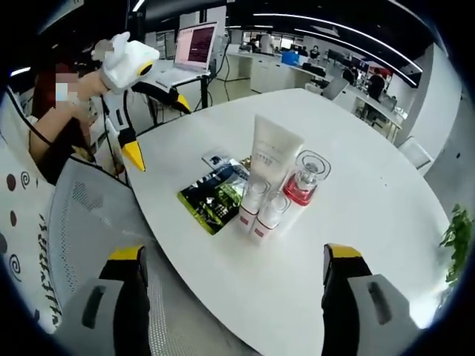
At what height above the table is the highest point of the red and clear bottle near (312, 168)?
approx. 16.5 centimeters
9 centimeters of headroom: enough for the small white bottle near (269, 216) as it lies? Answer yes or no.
no
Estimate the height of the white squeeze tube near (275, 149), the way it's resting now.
approx. 18.0 centimeters
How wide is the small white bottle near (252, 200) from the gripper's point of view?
approx. 2.4 centimeters
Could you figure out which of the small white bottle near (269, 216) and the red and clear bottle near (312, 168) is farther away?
the small white bottle
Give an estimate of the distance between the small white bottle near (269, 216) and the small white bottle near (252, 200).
approx. 2.8 centimeters
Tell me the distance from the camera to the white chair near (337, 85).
approx. 139.9 centimeters
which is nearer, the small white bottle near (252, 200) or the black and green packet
the small white bottle
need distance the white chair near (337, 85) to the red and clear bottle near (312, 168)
approx. 208.3 centimeters
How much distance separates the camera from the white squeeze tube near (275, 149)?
approx. 16.4 centimeters
